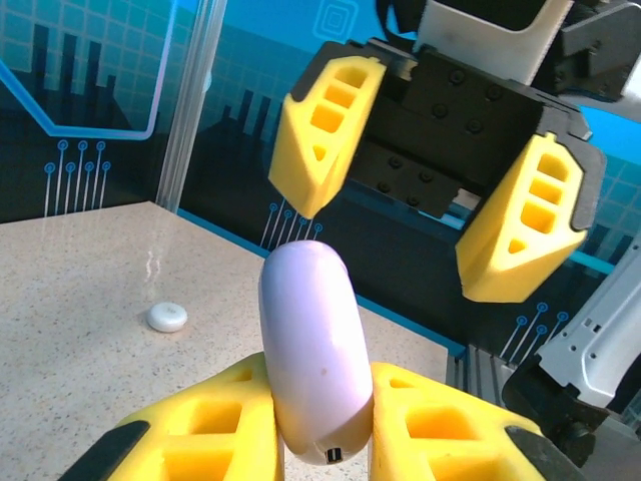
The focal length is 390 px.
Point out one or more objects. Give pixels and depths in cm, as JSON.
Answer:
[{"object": "pale purple case", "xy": [312, 351], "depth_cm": 6.9}, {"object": "speckled table", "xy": [80, 301], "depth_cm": 49.3}]

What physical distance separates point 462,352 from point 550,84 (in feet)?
2.058

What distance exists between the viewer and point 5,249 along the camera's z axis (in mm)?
540

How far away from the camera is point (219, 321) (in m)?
0.555

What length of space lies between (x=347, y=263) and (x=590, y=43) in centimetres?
63.6

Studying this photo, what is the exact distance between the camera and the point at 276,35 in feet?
2.516

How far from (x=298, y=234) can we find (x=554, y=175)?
0.713 meters

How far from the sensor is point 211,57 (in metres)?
0.812

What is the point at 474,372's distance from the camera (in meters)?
0.660

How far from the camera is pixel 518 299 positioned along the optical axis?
0.129 meters

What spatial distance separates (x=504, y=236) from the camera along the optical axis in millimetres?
116

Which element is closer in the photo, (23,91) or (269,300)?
(269,300)

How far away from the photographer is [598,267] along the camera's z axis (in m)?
0.656

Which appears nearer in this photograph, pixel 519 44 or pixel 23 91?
pixel 519 44

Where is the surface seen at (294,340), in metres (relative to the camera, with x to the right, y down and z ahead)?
(-0.005, 0.018, 0.070)

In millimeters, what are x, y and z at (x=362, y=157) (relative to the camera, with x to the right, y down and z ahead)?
(20, -40, 189)

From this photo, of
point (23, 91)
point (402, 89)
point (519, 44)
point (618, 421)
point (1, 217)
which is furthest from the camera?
point (618, 421)

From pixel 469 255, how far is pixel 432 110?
6.5 cm
